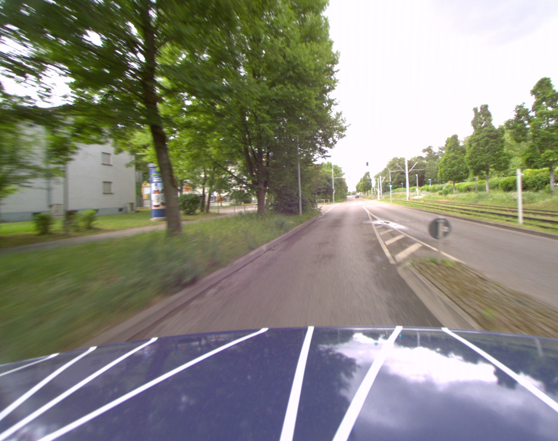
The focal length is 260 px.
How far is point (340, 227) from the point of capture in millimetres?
14180

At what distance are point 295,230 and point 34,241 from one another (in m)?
10.8

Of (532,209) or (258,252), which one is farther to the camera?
(532,209)

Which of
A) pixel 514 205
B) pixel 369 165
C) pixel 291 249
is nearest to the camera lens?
pixel 291 249

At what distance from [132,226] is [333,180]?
170 feet

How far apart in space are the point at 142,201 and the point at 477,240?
3086 centimetres

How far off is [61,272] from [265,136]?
31.2 feet

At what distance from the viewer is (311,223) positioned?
1676 centimetres

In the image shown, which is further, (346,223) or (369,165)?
(369,165)

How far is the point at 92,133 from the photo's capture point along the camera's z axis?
323 inches

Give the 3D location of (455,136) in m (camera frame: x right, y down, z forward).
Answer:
(26.83, -12.59, 35.35)

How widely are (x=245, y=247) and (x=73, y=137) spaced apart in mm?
5862

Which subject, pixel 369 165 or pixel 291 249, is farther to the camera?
pixel 369 165

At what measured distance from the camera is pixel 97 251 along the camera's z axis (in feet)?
26.7

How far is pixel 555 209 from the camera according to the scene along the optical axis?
624 inches

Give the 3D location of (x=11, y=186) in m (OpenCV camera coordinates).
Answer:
(-10.51, -1.43, 11.86)

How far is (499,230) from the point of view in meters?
9.59

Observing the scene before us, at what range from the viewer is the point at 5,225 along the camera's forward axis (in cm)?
1795

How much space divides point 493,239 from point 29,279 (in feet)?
39.8

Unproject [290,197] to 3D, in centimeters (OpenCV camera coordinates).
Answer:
(112, -180, 2031)

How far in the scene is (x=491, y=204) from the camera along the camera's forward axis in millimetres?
24164

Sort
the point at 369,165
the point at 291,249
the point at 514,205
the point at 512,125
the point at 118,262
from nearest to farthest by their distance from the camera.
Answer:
the point at 118,262 → the point at 291,249 → the point at 512,125 → the point at 514,205 → the point at 369,165

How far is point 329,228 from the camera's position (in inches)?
558
